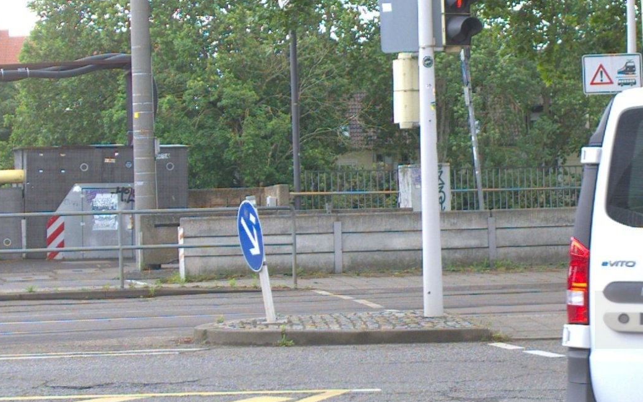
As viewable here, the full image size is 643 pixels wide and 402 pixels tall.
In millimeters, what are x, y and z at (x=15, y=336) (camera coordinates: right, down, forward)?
(-2701, 1190, 18661)

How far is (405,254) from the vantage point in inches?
1114

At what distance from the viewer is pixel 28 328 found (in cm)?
1944

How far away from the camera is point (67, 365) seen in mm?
16002

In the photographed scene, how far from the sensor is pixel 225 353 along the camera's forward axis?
16.7m

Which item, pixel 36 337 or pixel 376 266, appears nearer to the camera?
pixel 36 337

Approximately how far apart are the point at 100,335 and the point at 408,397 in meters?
5.53

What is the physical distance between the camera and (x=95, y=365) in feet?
52.5

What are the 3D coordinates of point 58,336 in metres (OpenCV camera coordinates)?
(-2.32, 1.18, 18.58)

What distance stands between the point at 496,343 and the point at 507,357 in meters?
0.71

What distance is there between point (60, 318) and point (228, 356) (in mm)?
5027

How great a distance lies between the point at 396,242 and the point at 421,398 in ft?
48.7

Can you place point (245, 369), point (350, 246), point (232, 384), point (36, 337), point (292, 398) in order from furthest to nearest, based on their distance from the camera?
point (350, 246) → point (36, 337) → point (245, 369) → point (232, 384) → point (292, 398)

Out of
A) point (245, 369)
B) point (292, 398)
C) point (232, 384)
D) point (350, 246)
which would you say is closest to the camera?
point (292, 398)

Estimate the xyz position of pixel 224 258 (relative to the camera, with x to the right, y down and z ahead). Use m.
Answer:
(-1.27, 0.75, 27.80)

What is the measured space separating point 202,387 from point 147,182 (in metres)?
20.7

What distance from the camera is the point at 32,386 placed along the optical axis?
47.5ft

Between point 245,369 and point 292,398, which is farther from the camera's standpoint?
point 245,369

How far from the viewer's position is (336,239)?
92.2ft

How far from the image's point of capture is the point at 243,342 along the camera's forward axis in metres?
17.0

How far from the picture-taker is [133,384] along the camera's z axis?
14.4 meters

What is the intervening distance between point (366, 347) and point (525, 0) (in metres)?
26.4

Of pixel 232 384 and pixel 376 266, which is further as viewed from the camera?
pixel 376 266
